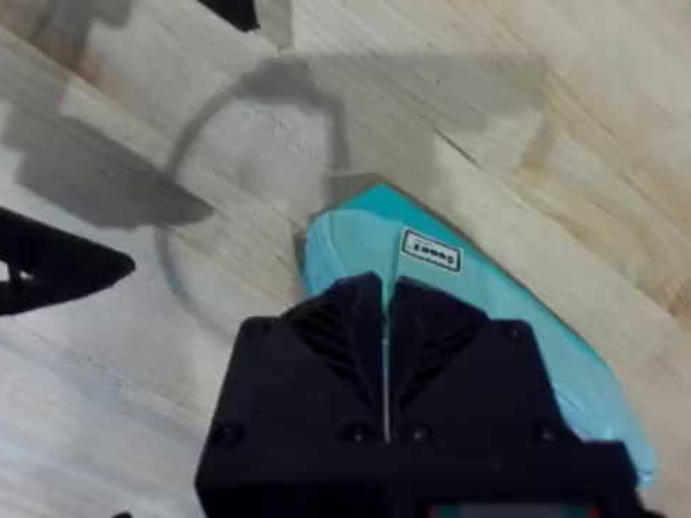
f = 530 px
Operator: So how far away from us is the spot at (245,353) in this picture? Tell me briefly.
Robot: In this image, the depth of the spot at (245,353) is roughly 13.5 centimetres.
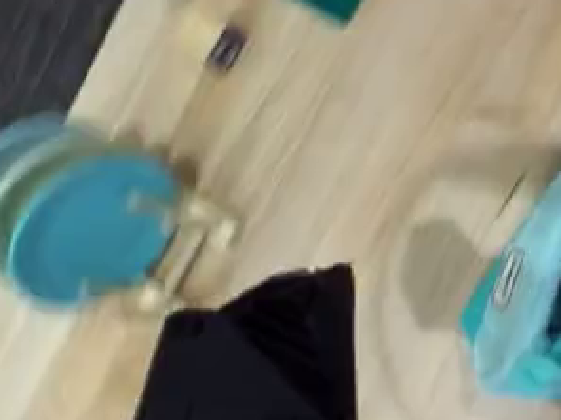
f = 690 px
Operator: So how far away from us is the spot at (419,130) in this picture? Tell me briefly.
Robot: In this image, the depth of the spot at (419,130) is roughly 42.9 centimetres.
